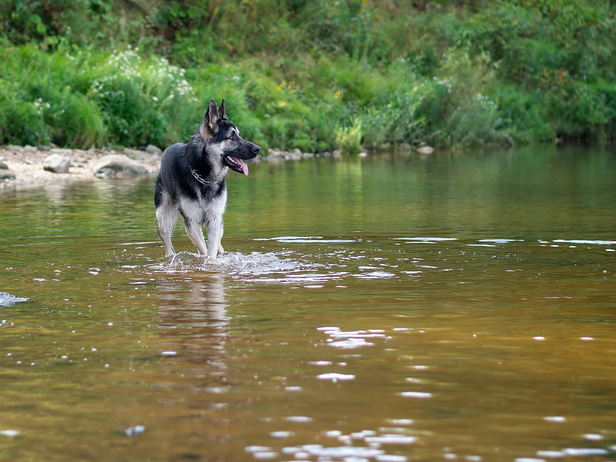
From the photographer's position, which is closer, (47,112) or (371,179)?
(371,179)

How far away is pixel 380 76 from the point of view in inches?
1293

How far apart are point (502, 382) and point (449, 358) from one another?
0.50 m

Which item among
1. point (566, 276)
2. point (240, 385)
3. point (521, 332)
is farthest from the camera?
point (566, 276)

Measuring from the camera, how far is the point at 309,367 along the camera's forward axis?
14.4 feet

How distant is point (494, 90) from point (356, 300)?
29.8 m

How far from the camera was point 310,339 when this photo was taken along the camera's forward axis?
5016 mm

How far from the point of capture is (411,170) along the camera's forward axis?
68.0 ft

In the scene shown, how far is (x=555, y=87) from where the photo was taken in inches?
1441

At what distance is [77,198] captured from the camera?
47.3 ft

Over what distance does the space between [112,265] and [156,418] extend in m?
4.50

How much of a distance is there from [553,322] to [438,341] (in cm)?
94

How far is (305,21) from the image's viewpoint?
36502 mm

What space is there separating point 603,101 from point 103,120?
22.6 m

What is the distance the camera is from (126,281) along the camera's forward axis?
713 cm

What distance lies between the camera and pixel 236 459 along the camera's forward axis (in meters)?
3.16

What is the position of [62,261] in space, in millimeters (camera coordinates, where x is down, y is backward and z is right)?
(289, -8137, -2299)

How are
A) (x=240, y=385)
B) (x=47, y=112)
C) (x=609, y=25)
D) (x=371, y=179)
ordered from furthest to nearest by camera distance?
(x=609, y=25) → (x=47, y=112) → (x=371, y=179) → (x=240, y=385)

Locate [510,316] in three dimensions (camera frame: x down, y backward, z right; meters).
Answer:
(0.55, -5.62, 1.32)

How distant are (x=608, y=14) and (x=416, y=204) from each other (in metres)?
32.2

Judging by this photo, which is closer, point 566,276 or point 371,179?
point 566,276

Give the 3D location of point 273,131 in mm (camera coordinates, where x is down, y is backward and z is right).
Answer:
(-3187, -27682, -1106)

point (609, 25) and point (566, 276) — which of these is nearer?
point (566, 276)
